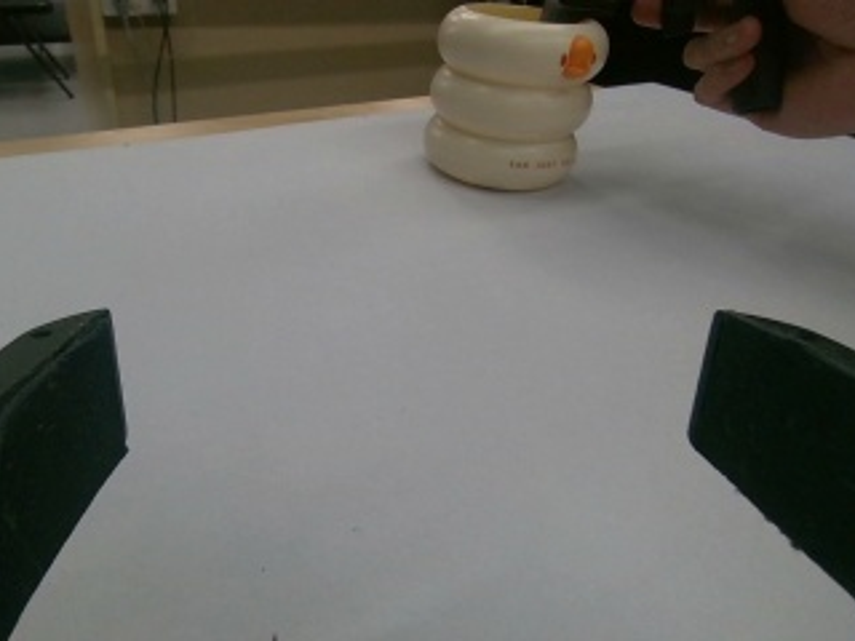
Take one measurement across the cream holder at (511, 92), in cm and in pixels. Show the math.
True span ≈ 9.7 cm
Edge pixels: (433, 79), (586, 116)
Span in pixels = √((586 − 433)² + (116 − 79)²) = 157 px
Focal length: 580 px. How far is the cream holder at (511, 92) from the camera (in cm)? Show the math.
Distance from the camera = focal length × true span ÷ span in pixels = 580 × 9.7 ÷ 157 = 35.8 cm
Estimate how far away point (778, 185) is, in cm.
41.8
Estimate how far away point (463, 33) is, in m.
0.338
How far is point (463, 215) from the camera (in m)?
0.345
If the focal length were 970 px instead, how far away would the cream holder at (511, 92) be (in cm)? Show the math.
Distance from the camera = focal length × true span ÷ span in pixels = 970 × 9.7 ÷ 157 = 59.9 cm
